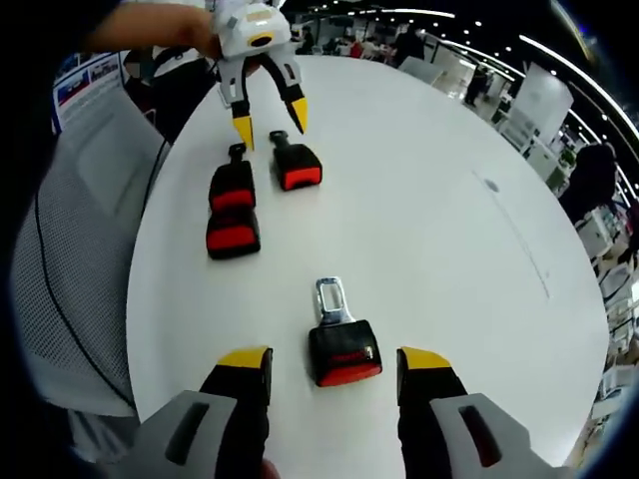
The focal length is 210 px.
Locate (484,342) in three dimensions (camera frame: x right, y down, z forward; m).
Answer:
(0.182, 0.109, 0.175)

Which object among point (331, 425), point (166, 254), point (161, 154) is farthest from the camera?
point (161, 154)

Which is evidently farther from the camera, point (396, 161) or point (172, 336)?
point (396, 161)

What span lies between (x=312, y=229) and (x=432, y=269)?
0.470 feet

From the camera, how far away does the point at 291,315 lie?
0.178 meters

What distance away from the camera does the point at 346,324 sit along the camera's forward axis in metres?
0.155

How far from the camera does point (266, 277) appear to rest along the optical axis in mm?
194

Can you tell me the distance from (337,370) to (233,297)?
11.3 cm

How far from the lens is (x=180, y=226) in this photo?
21.2cm

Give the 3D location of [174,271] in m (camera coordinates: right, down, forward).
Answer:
(-0.161, 0.026, 0.183)

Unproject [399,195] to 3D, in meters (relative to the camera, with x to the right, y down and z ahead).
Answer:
(0.101, -0.073, 0.274)

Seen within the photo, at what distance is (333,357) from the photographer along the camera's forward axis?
0.457ft

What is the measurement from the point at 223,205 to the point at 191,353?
0.153 meters

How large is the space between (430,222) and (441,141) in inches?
11.94

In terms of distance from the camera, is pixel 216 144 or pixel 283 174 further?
pixel 216 144

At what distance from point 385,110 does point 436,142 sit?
0.164 m

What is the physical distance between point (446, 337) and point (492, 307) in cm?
9.0

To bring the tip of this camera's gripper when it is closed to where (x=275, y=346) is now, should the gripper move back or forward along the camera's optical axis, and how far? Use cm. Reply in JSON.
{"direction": "forward", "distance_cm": 3.6}

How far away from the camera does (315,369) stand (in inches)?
6.00

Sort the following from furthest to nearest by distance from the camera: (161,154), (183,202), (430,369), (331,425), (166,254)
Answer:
(161,154)
(183,202)
(166,254)
(331,425)
(430,369)

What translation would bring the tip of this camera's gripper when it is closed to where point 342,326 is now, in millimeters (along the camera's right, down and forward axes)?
(9, -2, 28)

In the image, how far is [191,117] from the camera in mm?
378

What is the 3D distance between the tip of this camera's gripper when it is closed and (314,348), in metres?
0.029

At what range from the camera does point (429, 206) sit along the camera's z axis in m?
0.272

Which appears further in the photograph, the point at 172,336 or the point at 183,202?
the point at 183,202

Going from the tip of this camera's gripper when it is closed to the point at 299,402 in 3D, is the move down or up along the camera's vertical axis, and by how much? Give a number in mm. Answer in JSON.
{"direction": "down", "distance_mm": 65}

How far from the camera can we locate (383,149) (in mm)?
336
